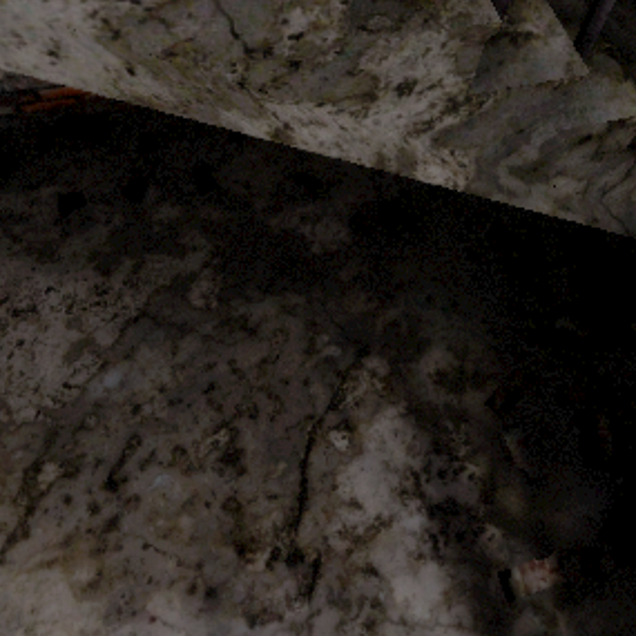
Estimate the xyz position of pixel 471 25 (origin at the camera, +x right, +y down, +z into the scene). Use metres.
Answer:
(0.20, -0.39, 0.88)

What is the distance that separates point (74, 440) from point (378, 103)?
2953 millimetres

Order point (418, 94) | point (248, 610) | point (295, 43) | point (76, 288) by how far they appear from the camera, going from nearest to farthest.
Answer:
point (295, 43) → point (418, 94) → point (248, 610) → point (76, 288)

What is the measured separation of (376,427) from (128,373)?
4.03 ft

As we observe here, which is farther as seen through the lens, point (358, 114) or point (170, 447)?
point (170, 447)

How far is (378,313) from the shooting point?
3857 millimetres

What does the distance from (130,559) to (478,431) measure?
5.46 ft

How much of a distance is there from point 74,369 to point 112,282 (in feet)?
1.56

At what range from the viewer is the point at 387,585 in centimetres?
335

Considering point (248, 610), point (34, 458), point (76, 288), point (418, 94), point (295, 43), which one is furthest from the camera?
point (76, 288)

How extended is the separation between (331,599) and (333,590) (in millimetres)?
35

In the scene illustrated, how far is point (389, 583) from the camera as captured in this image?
3.35m

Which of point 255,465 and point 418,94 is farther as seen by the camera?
point 255,465

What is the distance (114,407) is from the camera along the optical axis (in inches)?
143

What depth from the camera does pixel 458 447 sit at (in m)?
3.59

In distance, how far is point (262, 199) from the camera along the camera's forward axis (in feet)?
13.5

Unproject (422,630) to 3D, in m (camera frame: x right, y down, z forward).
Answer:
(0.48, 1.31, 3.28)

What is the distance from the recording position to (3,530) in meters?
3.41

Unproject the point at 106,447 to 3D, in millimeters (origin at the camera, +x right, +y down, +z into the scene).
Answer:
(-936, 553, 3553)

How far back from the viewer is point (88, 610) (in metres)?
3.30

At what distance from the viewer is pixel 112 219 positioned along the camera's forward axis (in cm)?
403

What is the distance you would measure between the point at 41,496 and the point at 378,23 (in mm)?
3092

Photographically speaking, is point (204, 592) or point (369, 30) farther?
point (204, 592)
